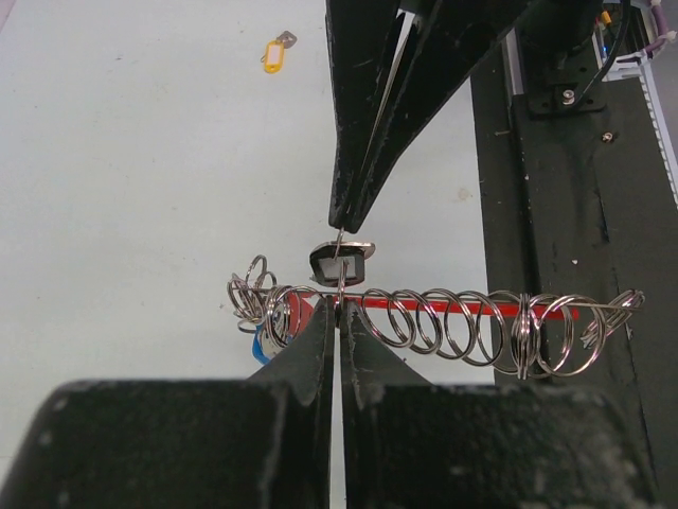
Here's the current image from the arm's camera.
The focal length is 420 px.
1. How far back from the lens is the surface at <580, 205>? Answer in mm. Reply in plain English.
About 366 mm from the camera.
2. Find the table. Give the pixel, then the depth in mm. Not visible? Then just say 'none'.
<127, 211>, 467 mm
